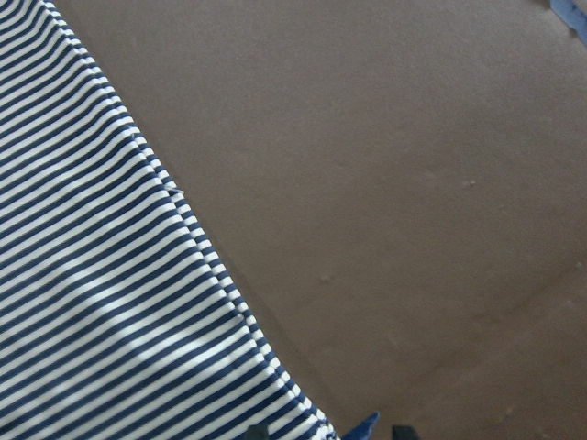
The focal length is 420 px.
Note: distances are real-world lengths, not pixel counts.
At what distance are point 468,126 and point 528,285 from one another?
71 millimetres

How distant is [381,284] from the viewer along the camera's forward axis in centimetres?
17.2

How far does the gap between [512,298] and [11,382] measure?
206mm

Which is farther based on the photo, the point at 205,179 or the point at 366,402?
the point at 205,179

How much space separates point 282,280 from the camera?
0.574 feet

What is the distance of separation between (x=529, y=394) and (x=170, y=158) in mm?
175

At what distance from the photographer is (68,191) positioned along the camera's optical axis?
0.623 feet

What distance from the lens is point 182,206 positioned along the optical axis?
0.599 feet

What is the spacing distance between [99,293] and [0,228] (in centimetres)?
5.9

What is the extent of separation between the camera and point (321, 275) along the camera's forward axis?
0.175 metres

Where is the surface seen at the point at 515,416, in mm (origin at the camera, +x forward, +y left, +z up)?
(159, -83, -75)

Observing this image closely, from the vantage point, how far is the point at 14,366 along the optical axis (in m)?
0.175

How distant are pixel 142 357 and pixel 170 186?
71mm

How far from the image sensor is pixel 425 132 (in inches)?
7.30

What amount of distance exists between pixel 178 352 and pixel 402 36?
0.169 metres

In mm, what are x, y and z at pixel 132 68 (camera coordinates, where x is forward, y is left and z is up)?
(200, 76, 71)

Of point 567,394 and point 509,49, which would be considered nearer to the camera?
point 567,394

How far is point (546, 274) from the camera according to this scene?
0.170m

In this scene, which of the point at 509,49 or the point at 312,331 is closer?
the point at 312,331

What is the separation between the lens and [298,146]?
0.187 metres

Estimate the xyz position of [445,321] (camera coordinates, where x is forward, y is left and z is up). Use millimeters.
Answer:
(168, -60, -41)
